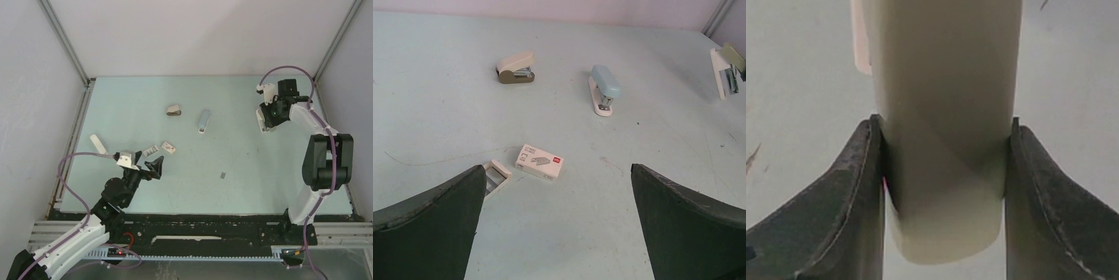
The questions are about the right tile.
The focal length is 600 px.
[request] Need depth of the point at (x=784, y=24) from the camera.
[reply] 218mm
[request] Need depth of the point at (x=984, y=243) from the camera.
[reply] 148mm
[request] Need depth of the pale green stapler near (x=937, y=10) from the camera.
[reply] 108mm
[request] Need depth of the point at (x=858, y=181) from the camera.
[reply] 104mm
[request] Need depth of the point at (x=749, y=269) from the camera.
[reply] 68mm
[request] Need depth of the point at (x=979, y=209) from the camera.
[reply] 141mm
